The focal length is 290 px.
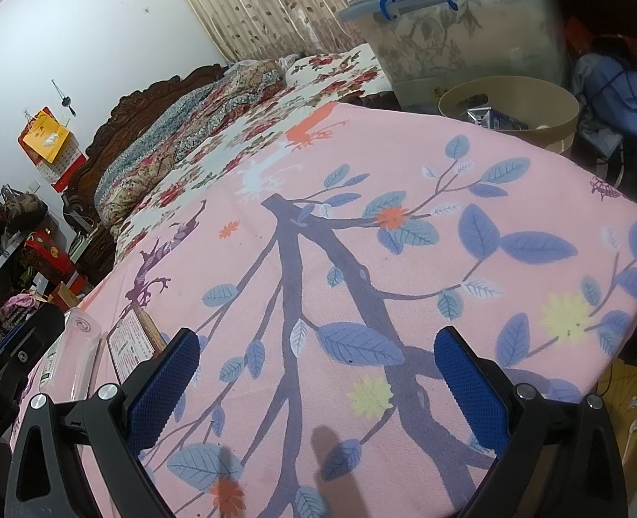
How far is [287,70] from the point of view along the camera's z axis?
139.8 centimetres

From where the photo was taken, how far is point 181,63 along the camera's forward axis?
5.954 feet

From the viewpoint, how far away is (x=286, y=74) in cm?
139.0

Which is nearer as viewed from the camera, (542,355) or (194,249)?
(542,355)

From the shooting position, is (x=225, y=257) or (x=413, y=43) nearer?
(x=225, y=257)

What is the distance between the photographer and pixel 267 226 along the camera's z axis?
0.303 meters

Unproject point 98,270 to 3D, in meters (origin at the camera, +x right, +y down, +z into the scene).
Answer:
(-1.537, 0.090, 1.585)

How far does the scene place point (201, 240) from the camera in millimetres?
362

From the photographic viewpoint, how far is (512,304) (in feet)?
0.440

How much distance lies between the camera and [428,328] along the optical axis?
0.498 ft

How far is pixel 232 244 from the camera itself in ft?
1.023

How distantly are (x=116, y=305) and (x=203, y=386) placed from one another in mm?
289

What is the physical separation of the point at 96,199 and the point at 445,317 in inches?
84.67

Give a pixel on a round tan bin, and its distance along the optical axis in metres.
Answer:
[509, 107], 0.359 metres

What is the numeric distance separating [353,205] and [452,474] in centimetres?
22.3

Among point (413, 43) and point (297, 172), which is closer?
point (297, 172)

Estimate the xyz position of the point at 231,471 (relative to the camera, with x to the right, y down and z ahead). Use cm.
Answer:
(-5.3, 13.1, 13.6)

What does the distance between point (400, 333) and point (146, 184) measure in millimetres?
1466
